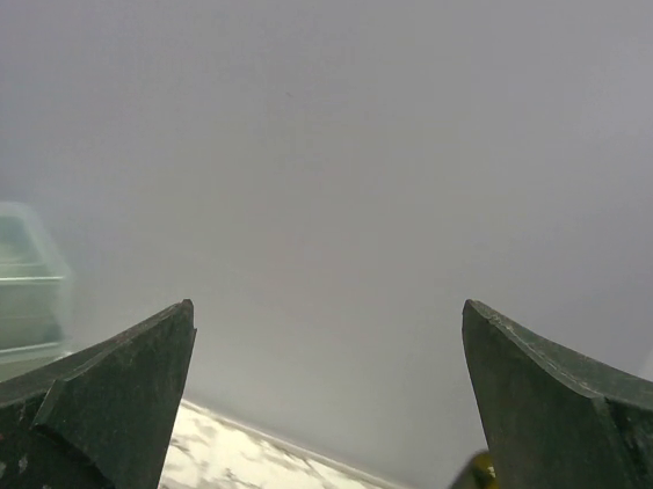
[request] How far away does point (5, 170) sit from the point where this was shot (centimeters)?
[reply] Its depth is about 64.6 centimeters.
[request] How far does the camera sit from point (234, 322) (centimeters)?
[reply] I'd say 68.8 centimeters.
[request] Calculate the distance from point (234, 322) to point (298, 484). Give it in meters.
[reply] Just about 0.259 meters.
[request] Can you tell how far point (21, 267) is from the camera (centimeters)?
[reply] The camera is 51.2 centimeters from point (21, 267).
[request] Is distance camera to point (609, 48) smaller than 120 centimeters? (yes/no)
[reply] yes
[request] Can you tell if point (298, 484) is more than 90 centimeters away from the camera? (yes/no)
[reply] no
